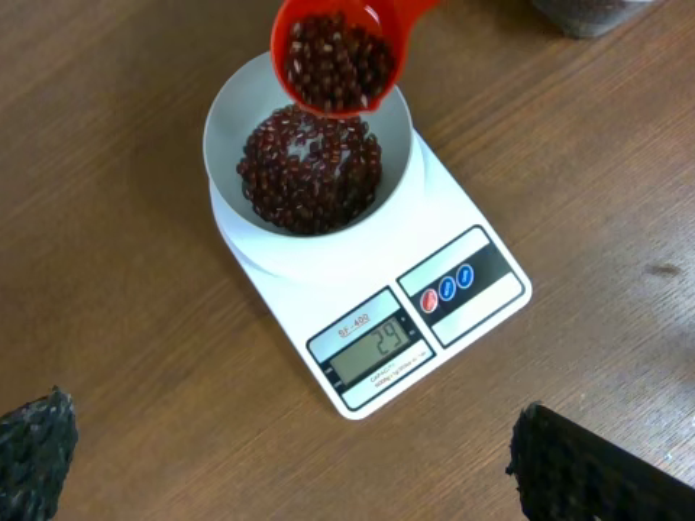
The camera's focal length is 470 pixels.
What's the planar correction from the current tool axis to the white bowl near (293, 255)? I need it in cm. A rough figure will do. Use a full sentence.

The alignment correction needed for the white bowl near (293, 255) in gripper coordinates is 1 centimetre to the left and 6 centimetres down.

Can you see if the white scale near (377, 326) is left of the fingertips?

nope

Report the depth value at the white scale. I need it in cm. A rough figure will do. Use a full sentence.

From the look of it, the white scale is 31 centimetres from the camera.

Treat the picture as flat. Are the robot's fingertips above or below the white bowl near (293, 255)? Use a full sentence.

In the picture, the robot's fingertips are below the white bowl near (293, 255).

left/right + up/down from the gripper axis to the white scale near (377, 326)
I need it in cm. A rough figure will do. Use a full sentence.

The sideways and vertical offset from the gripper's axis to the white scale near (377, 326) is 5 centimetres to the right and 10 centimetres down.

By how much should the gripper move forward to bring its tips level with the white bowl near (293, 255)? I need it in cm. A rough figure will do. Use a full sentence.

The forward offset of the white bowl from the gripper's fingertips along the gripper's axis is 20 centimetres.

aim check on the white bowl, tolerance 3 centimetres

nope

